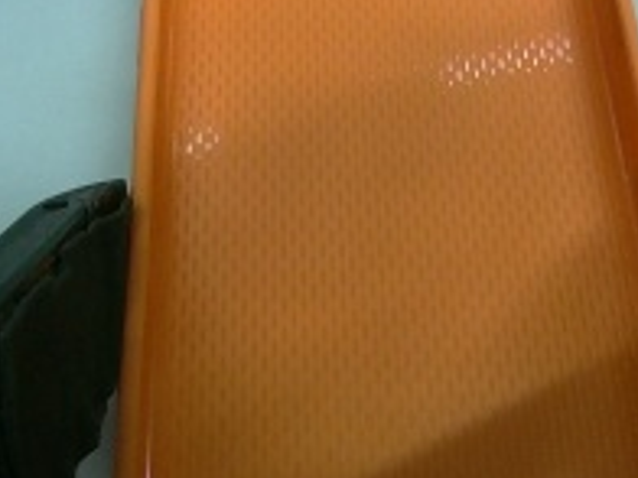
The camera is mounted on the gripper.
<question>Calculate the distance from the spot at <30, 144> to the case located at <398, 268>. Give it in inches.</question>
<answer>2.6</answer>
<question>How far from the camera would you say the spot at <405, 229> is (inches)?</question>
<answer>3.5</answer>
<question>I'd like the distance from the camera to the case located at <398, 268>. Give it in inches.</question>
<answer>3.4</answer>
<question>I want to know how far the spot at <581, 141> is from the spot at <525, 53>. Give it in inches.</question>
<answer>0.6</answer>
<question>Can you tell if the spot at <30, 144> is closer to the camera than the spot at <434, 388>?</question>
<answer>No.</answer>
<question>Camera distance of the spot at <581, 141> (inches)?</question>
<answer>3.6</answer>
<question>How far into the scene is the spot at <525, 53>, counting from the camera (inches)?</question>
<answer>3.8</answer>
